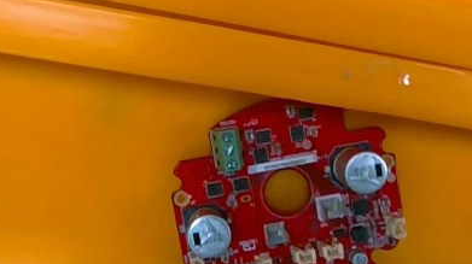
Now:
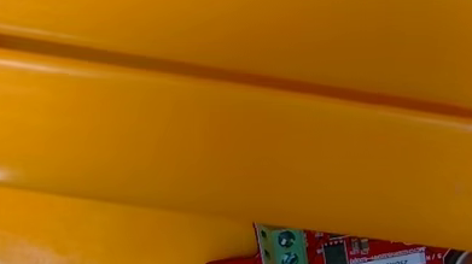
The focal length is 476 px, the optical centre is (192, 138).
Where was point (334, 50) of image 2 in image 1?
[231, 8]
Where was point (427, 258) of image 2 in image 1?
[318, 158]
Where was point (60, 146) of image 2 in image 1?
[115, 49]
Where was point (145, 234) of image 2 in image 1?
[139, 142]
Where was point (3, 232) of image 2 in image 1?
[45, 140]
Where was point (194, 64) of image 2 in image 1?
[173, 14]
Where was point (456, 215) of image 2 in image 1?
[286, 82]
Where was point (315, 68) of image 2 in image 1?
[223, 16]
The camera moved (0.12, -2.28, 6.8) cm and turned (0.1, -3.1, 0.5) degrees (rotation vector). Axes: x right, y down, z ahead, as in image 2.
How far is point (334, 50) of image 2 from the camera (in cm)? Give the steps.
Match in image 1: (231, 8)
Lens distortion: small
Corrected for the turn = (231, 8) rotated by (-0.1, 3.1, -0.5) degrees = (256, 8)
Shift in x = 256 - 334 = -78 px
Pixels from centre = 256 - 192 = 64 px
Depth = (focal length * move right - pixels from centre * move ahead) / shift = (476 * 0.12 - 64 * 6.8) / (-78) = (57.12 - 435.2) / (-78) = -378.08 / (-78) = 4.8 cm
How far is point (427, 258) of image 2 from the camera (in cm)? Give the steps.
Match in image 1: (318, 158)
Lens distortion: small
Corrected for the turn = (318, 158) rotated by (-0.1, 3.1, -0.5) degrees = (346, 158)
Shift in y = 158 - 258 = -100 px
Pixels from centre = 158 - 138 = 20 px
Depth = (focal length * move down - pixels from centre * move ahead) / shift = (476 * (-2.28) - 20 * 6.8) / (-100) = (-1085.28 - 136) / (-100) = -1221.28 / (-100) = 12.2 cm
